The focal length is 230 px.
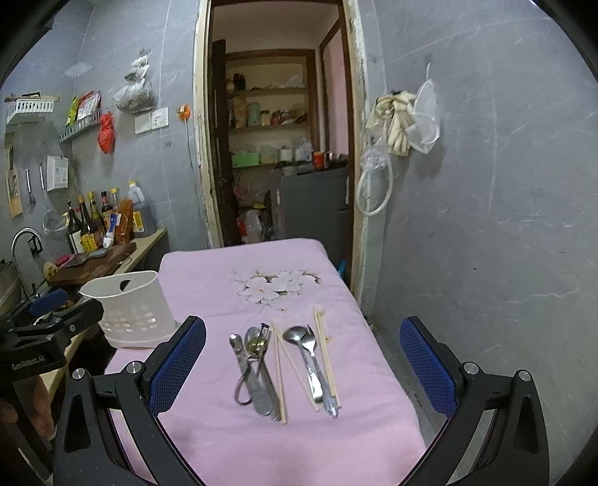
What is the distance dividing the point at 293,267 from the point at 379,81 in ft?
3.096

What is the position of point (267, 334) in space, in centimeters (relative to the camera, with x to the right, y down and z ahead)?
(-5.7, 14.0, 37.4)

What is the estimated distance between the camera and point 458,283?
24.51 inches

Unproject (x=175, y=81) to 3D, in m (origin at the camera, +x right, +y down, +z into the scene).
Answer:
(-0.538, -0.733, 0.672)

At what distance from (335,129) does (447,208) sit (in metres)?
1.362

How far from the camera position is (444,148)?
59.1 centimetres

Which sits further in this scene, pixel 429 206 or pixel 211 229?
pixel 211 229

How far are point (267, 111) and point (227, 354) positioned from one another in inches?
88.77

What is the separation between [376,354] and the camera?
32.5 cm

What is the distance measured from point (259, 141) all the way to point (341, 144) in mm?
883

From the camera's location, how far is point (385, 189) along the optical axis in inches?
39.17

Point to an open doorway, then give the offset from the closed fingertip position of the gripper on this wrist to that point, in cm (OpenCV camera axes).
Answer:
(276, 149), offset (-23.4, -103.6, 195.2)

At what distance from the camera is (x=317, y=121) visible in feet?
6.277

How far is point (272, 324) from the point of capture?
39.7cm

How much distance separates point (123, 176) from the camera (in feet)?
2.582

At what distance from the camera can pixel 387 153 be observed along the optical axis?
0.823 meters

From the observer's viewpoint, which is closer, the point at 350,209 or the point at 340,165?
the point at 350,209

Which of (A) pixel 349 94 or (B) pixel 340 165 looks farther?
(B) pixel 340 165
